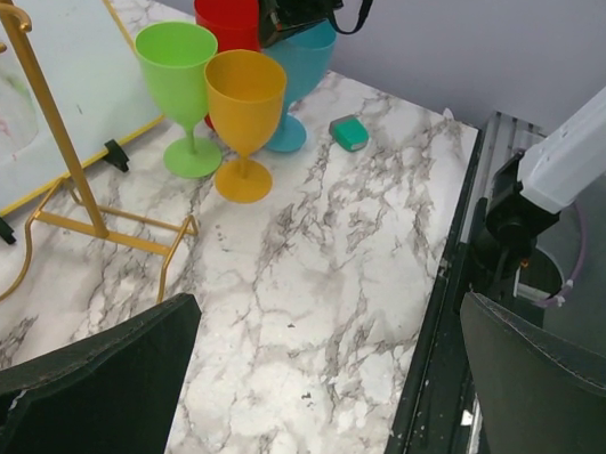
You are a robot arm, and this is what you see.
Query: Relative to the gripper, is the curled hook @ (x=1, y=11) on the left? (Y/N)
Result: Y.
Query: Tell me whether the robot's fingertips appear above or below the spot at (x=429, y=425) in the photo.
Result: Above.
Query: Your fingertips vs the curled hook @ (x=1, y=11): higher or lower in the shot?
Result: Lower.
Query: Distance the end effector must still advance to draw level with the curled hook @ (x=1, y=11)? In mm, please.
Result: 197 millimeters.
